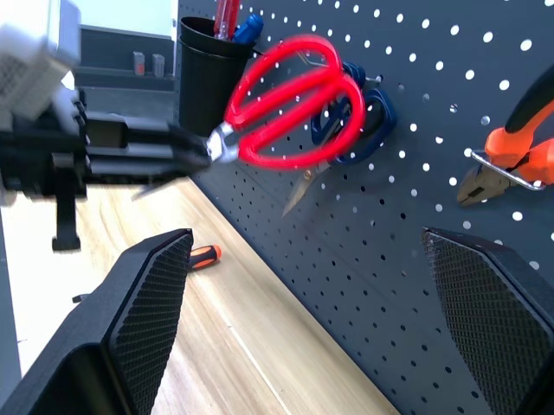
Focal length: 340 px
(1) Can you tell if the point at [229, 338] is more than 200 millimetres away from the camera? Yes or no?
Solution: Yes
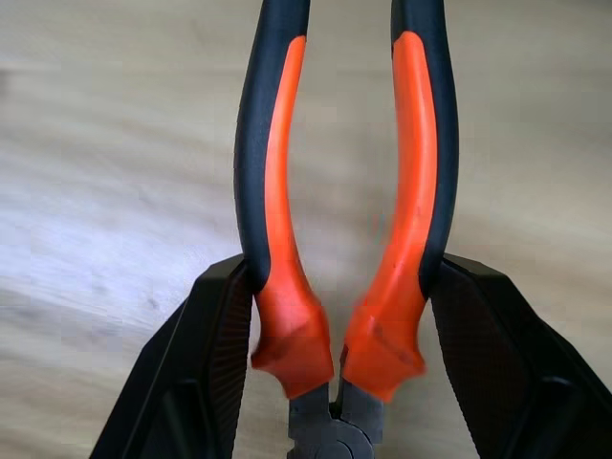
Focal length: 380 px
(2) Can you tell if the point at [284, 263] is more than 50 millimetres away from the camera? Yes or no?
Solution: Yes
